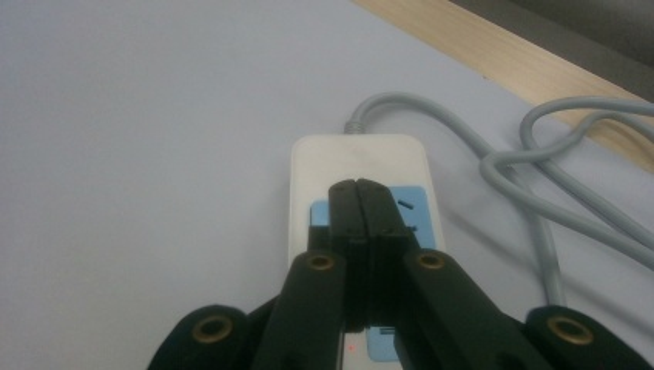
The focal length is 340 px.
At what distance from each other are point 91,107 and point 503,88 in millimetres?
288

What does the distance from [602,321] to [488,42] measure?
23.8 centimetres

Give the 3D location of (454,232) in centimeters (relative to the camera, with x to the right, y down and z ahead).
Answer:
(7.1, 2.6, 18.6)

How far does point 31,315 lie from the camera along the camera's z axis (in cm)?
15.9

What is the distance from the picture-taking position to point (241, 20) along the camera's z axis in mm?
275

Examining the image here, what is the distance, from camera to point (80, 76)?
23.8 centimetres

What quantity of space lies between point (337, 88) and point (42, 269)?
201 millimetres

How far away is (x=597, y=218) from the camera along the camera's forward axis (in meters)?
0.193

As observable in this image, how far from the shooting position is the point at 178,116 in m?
0.222

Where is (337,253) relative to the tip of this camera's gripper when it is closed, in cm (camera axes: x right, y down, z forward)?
(-0.6, 1.0, -3.1)

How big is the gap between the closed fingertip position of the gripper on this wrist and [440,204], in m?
0.100

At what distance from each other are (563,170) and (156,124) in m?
0.262

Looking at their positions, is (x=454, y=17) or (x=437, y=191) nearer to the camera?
(x=437, y=191)

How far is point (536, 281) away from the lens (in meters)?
0.173

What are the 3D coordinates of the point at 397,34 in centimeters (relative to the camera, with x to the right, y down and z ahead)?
(5.7, -12.2, 27.1)

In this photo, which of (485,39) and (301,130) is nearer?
(301,130)

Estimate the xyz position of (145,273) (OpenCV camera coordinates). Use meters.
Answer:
(-0.092, 0.045, 0.170)

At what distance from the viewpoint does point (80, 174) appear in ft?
0.648

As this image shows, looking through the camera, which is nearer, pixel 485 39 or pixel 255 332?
pixel 255 332

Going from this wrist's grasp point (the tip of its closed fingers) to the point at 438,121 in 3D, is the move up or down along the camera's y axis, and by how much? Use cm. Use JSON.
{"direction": "up", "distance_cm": 4.9}

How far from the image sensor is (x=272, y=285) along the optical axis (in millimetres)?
168

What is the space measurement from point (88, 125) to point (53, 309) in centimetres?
11.5

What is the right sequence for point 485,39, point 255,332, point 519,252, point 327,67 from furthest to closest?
point 485,39 → point 327,67 → point 519,252 → point 255,332

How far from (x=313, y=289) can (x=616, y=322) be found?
0.601 feet

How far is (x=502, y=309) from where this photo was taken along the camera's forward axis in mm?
166

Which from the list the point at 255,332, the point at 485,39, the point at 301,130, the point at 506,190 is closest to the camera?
the point at 255,332

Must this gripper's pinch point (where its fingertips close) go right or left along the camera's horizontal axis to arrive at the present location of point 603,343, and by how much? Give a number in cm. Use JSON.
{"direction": "right", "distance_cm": 3.4}
